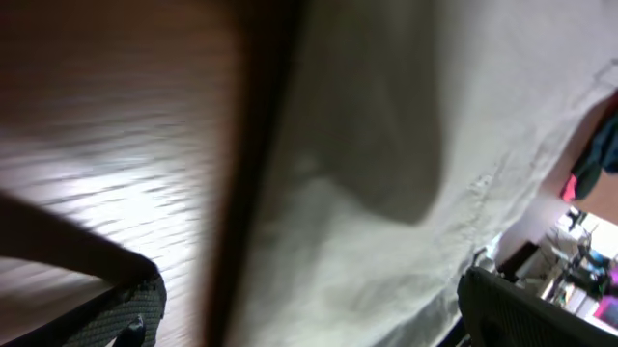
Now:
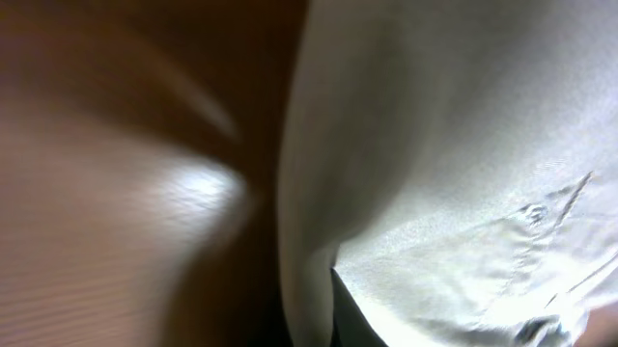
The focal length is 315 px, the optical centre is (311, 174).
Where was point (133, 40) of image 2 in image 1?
out of view
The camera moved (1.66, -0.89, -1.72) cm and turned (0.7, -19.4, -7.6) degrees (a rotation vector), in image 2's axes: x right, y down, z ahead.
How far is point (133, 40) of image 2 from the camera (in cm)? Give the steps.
In image 1: out of view, so can't triangulate
Depth: about 7.6 cm
